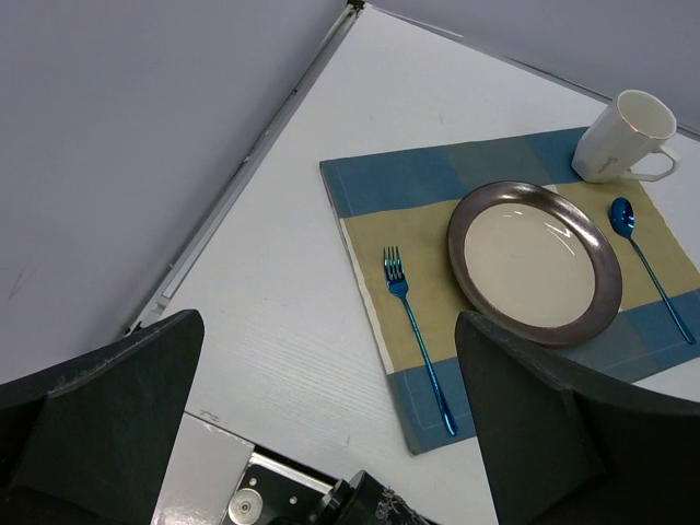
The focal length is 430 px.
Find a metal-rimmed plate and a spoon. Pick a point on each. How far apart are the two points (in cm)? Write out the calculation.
Metal-rimmed plate: at (594, 319), depth ≈ 48.8 cm
Spoon: at (620, 212), depth ≈ 57.8 cm
Difference across the image ≈ 16.3 cm
Depth difference = 57.8 - 48.8 = 9.0 cm
Total distance = √(difference across the image² + depth difference²) = √(16.3² + 9.0²) = 18.6 cm
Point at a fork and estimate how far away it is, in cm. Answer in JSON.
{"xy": [397, 283], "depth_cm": 49.4}
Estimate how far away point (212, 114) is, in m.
0.48
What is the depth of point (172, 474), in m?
0.38
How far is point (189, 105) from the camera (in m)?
0.43
